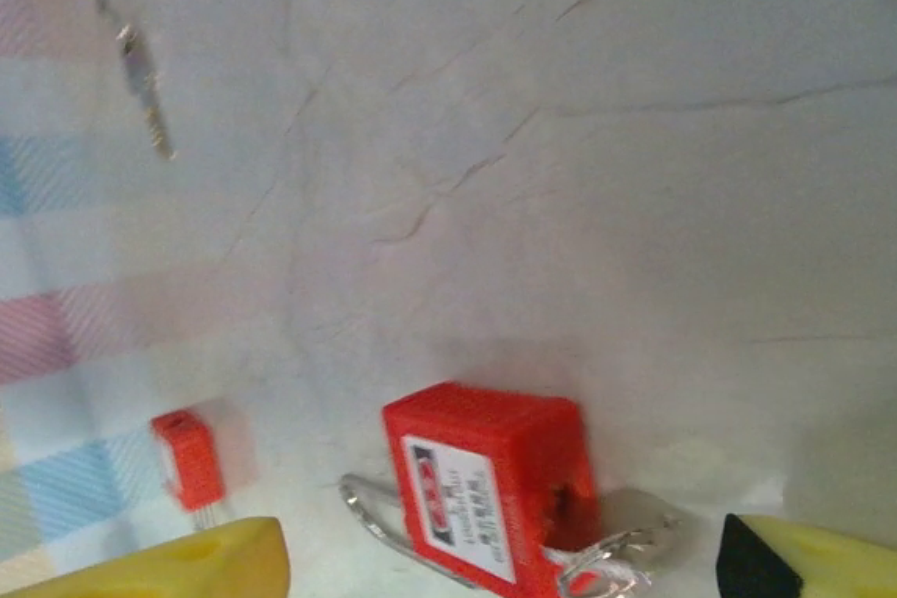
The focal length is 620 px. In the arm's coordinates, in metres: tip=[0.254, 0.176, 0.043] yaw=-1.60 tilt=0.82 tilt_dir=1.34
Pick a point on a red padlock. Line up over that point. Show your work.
Red padlock: pixel (487, 493)
Spot straight below the gripper: (639, 462)
Offset right in the picture ~ -0.020 m
Offset up in the picture ~ -0.008 m
Picture right, in the arm's axes = (cos(yaw), sin(yaw)) = (cos(-1.60), sin(-1.60)) = (-0.029, -1.000)
Picture up, in the arm's axes = (-sin(yaw), cos(yaw)) = (1.000, -0.029)
Move = offset right * picture right + offset up * picture up = -0.020 * (-0.029, -1.000) + (-0.008) * (1.000, -0.029) = (-0.007, 0.020) m
New position = tip + move = (0.254, 0.176) + (-0.007, 0.020) = (0.247, 0.196) m
Length of the move = sqrt((-0.007)**2 + 0.020**2) = 0.021 m
Lined up already (within 0.02 m)? 0.021 >= 0.02, so no
